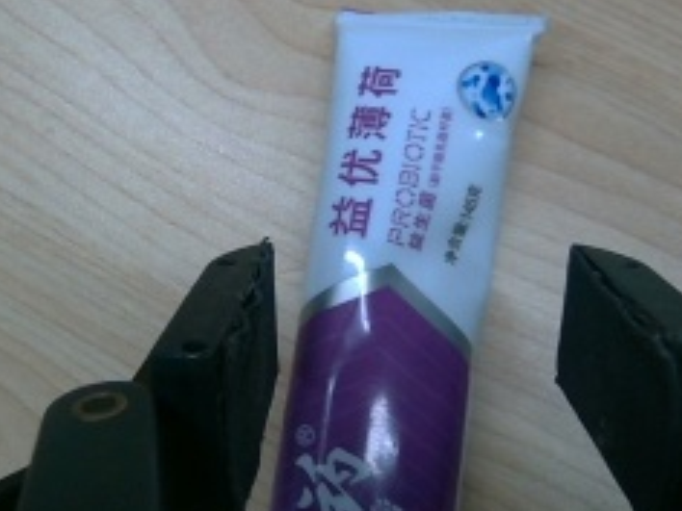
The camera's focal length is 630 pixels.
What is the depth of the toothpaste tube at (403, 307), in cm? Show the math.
Actual span ≈ 3.5 cm
Endpoints: (306, 294), (480, 318)
Apparent span = √((480 - 306)² + (318 - 294)²) = 176 px
Depth = focal length · actual span / apparent span = 630 · 3.5 / 176 = 12.5 cm
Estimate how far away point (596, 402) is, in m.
0.089
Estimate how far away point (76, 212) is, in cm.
14.1
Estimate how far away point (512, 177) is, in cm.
14.1
